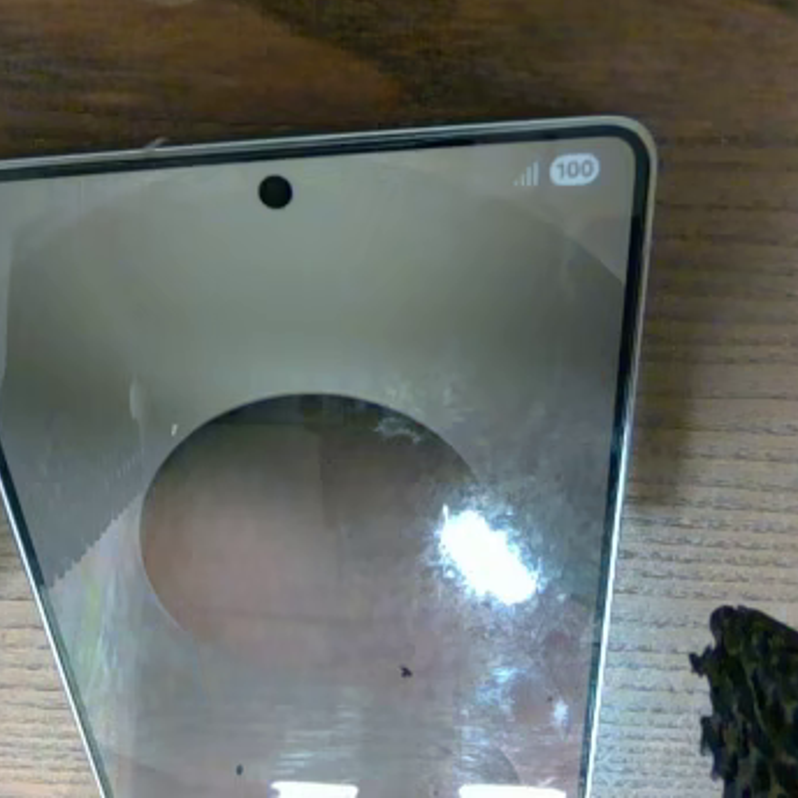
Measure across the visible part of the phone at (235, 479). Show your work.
Physical size ~ 8.5 cm
Edges: (3, 495), (626, 453)
Apparent size = sqrt((626 - 3)**2 + (495 - 453)**2) = 624 px
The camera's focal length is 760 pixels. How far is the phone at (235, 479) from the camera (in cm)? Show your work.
Depth = focal length * physical size / apparent size = 760 * 8.5 / 624 = 10.4 cm
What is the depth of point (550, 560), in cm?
11.0
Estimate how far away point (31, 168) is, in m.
0.085
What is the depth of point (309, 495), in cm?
10.5
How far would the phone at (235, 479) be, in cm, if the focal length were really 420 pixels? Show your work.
Depth = focal length * physical size / apparent size = 420 * 8.5 / 624 = 5.7 cm
